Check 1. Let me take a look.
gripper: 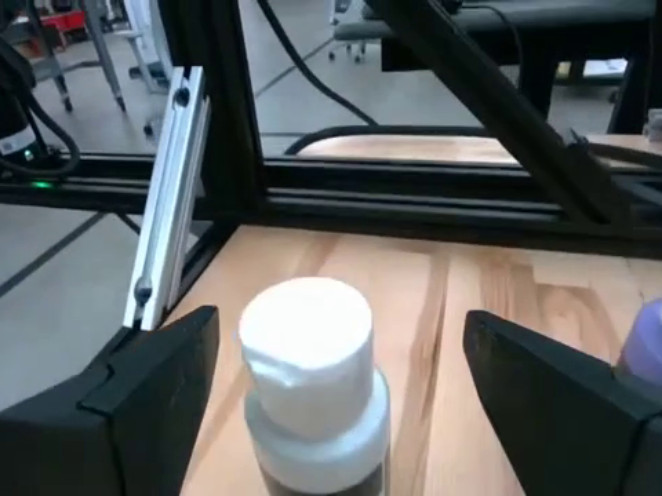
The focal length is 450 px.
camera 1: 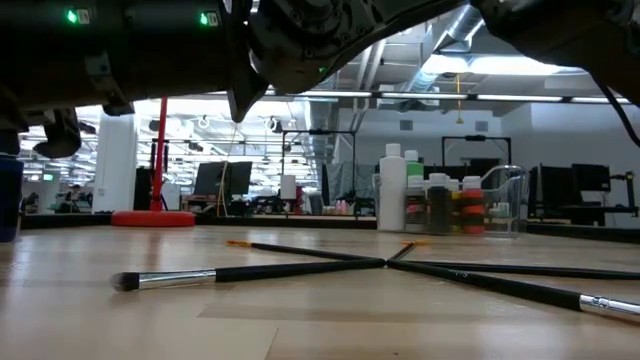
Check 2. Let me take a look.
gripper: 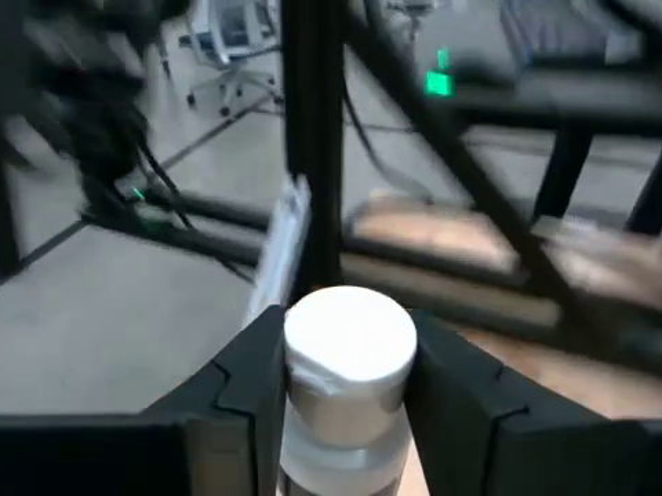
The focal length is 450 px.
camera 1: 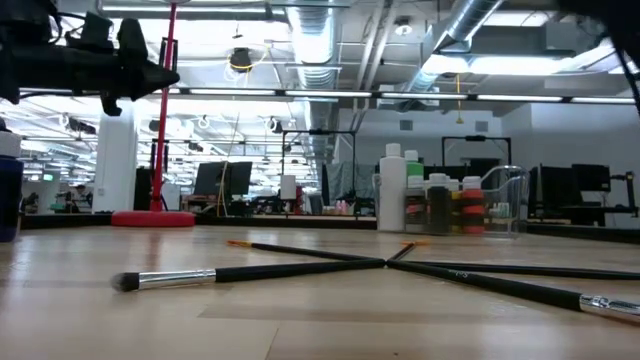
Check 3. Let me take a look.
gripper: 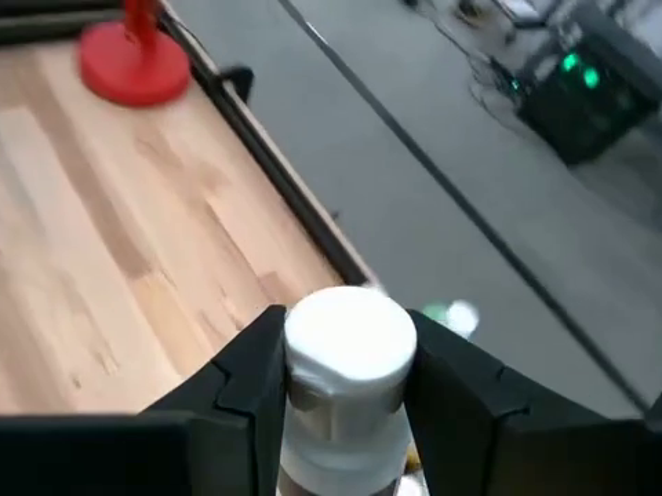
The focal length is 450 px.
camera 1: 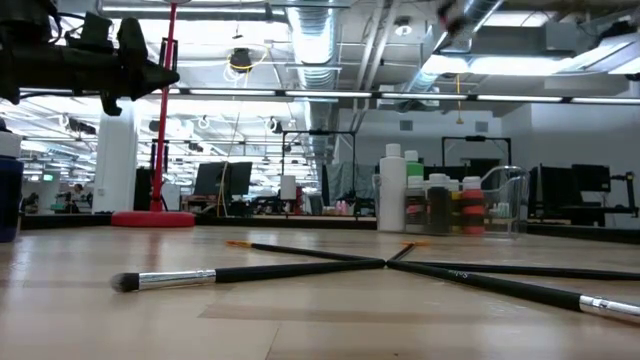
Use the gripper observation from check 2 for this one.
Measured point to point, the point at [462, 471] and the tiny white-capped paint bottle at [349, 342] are one inch apart.
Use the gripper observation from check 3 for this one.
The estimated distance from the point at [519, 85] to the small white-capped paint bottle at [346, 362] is one hundred twenty-six inches.
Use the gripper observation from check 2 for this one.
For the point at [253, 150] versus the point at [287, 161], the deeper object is the point at [253, 150].
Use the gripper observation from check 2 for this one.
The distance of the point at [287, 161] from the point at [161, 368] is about forty-six inches.
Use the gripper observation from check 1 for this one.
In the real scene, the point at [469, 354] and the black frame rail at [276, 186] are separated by ten inches, point to point.
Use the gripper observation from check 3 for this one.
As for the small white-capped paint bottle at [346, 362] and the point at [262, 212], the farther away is the point at [262, 212].
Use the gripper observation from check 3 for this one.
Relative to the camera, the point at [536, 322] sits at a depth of seventy-five inches.
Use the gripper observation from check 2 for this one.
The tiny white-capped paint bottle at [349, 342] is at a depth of four inches.
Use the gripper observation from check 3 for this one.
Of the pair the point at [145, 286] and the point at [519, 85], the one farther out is the point at [519, 85].
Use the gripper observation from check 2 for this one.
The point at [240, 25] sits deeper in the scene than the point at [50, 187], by twenty-seven inches.
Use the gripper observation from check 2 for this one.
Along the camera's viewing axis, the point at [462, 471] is three inches out.
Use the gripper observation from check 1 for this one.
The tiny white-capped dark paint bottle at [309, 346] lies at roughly three inches from the camera.
